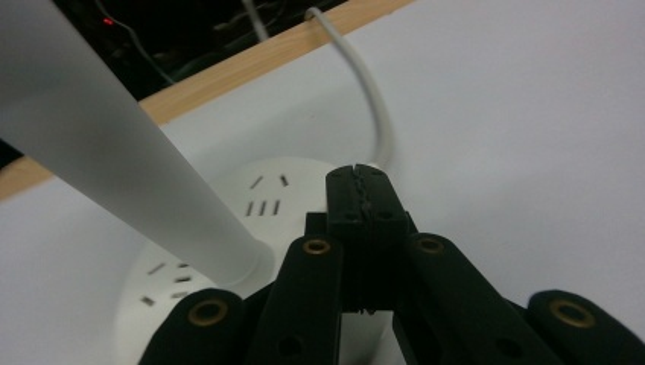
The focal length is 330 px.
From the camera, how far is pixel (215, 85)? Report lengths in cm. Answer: 31.0 cm.
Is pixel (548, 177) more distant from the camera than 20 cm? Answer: No.
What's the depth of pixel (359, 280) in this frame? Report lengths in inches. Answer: 3.1 in.
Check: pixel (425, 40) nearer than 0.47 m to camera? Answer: Yes.
